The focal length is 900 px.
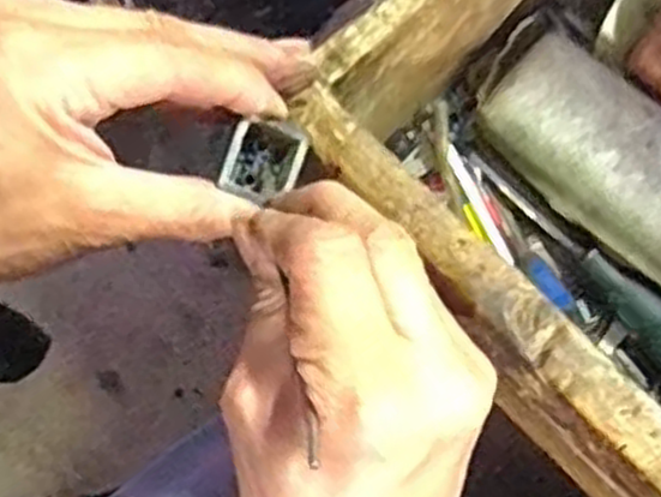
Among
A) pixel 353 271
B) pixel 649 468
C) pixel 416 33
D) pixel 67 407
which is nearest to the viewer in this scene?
pixel 353 271

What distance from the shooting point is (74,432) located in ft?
3.396

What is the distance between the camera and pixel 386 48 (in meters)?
0.343

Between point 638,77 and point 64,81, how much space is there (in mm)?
238

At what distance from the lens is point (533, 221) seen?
1.319 ft

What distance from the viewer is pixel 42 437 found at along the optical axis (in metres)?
1.031

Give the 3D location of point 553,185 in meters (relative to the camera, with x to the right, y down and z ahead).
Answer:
(0.094, -0.026, 0.376)

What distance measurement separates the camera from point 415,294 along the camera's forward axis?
0.835ft

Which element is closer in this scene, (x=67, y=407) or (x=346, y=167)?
(x=346, y=167)

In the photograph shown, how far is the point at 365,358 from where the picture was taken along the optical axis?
23.7cm

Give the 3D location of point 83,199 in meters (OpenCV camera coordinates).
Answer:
(-0.076, -0.014, 0.287)

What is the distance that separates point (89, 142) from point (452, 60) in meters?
0.177

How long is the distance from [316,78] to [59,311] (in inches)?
31.87

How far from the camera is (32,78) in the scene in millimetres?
265

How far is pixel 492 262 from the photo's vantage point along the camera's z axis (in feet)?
0.979

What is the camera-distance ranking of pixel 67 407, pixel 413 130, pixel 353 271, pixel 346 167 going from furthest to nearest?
pixel 67 407 → pixel 413 130 → pixel 346 167 → pixel 353 271

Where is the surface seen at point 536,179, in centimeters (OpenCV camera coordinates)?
(8.7, -2.9, 37.9)

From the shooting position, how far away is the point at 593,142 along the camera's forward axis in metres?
0.372

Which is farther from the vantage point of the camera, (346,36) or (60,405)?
(60,405)

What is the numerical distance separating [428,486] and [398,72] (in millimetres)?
178

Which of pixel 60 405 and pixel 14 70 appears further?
pixel 60 405

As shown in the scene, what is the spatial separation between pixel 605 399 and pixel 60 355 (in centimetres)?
86.6

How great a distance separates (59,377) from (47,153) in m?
0.821
